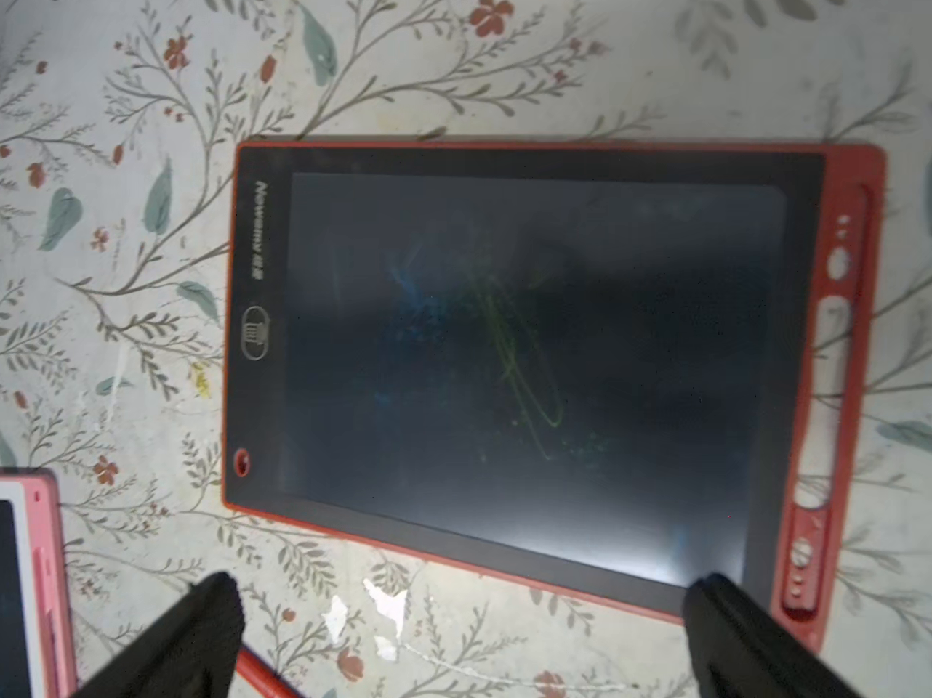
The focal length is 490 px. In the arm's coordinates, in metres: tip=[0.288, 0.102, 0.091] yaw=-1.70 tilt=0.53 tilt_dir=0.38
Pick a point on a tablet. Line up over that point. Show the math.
Tablet: pixel (533, 391)
Going straight down, the gripper lands at: (537, 476)
Error right in the picture ≈ -0.001 m
Error up in the picture ≈ 0.028 m
Picture right, in the arm's axes = (cos(yaw), sin(yaw)) = (cos(-1.70), sin(-1.70)) = (-0.129, -0.992)
Picture up, in the arm's axes = (-sin(yaw), cos(yaw)) = (0.992, -0.129)
Move = error right * picture right + error up * picture up = -0.001 * (-0.129, -0.992) + 0.028 * (0.992, -0.129) = (0.028, -0.003) m
Goal = tip + move = (0.288, 0.102) + (0.028, -0.003) = (0.316, 0.099) m
Length of the move = sqrt(0.028^2 + (-0.003)^2) = 0.028 m
Already lined up (within 0.02 m)? 0.028 >= 0.02, so no
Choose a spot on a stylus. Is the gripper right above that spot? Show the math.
Stylus: pixel (257, 675)
Going straight down, the gripper lands at: (537, 476)
Error right in the picture ≈ -0.120 m
Error up in the picture ≈ -0.092 m
Picture right, in the arm's axes = (cos(yaw), sin(yaw)) = (cos(-1.70), sin(-1.70)) = (-0.129, -0.992)
Picture up, in the arm's axes = (-sin(yaw), cos(yaw)) = (0.992, -0.129)
Move = error right * picture right + error up * picture up = -0.120 * (-0.129, -0.992) + (-0.092) * (0.992, -0.129) = (-0.076, 0.131) m
Goal = tip + move = (0.288, 0.102) + (-0.076, 0.131) = (0.212, 0.233) m
Length of the move = sqrt((-0.076)^2 + 0.131^2) = 0.151 m
Lined up (within 0.02 m)? 0.151 >= 0.02, so no
